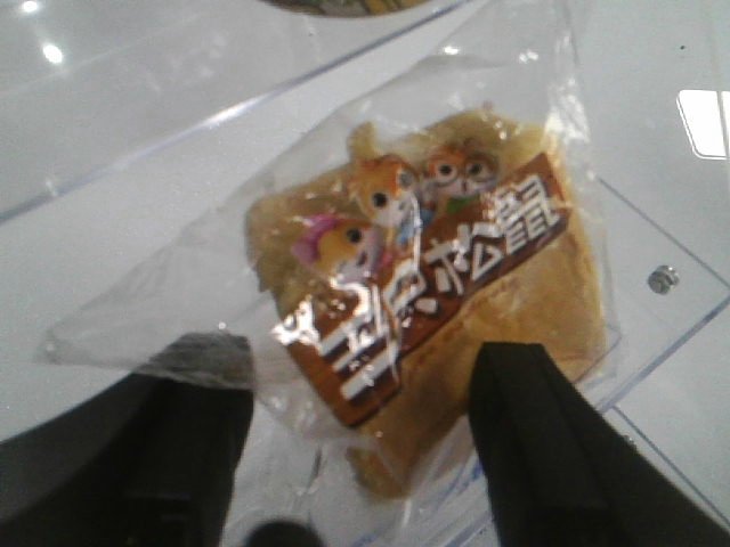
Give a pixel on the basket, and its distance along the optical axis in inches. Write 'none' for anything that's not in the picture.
none
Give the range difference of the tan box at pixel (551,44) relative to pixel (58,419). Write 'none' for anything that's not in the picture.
none
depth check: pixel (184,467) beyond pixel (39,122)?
nope
